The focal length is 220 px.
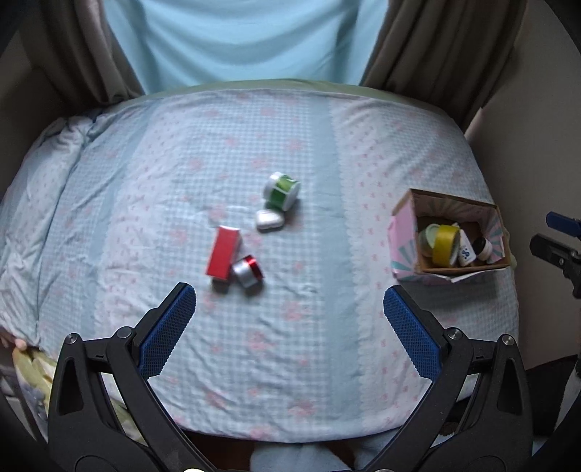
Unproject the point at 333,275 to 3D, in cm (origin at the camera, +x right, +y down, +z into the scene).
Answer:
(8.7, 10.4, 43.3)

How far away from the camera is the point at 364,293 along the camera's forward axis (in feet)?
1.370

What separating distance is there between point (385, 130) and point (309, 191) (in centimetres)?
35.4

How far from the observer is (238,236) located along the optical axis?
428 mm

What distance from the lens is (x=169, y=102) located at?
0.636 meters

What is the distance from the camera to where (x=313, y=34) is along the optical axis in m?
0.698

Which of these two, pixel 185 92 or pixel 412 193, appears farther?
pixel 185 92

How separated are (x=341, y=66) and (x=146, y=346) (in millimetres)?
1140

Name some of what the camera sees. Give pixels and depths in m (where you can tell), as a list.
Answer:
- red box [223,252]: 0.404 m
- cardboard box [402,232]: 0.421 m
- white case [269,220]: 0.459 m
- black-lidded jar [483,249]
- bed [182,145]: 0.554 m

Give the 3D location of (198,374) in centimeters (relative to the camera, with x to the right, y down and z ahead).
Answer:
(-17.3, 28.8, 32.5)

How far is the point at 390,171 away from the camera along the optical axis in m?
0.545

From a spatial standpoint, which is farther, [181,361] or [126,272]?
[126,272]

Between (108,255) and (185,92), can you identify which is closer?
(108,255)

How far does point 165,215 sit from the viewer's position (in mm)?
466

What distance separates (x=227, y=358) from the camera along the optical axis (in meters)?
0.346

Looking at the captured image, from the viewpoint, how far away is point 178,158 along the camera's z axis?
0.535 meters

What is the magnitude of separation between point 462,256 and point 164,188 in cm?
75.4

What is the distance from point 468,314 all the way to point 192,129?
2.972ft
